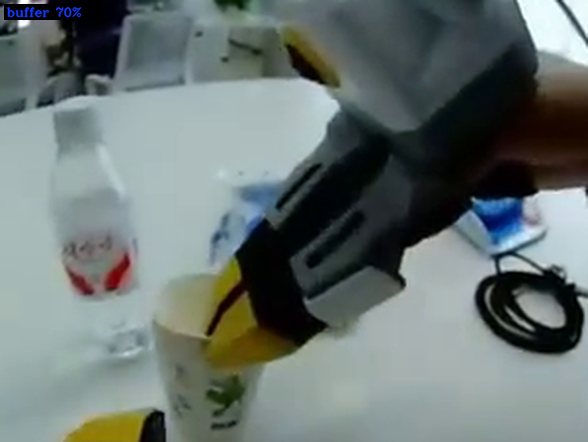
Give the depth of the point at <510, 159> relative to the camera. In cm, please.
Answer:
13.7 cm
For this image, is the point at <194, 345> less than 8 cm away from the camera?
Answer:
no
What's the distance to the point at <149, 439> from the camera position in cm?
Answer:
9.3 cm
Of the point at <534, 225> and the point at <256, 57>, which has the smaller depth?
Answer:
the point at <534, 225>
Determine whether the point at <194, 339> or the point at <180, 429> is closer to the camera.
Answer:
the point at <194, 339>
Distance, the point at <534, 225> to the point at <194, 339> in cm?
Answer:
44.5 cm
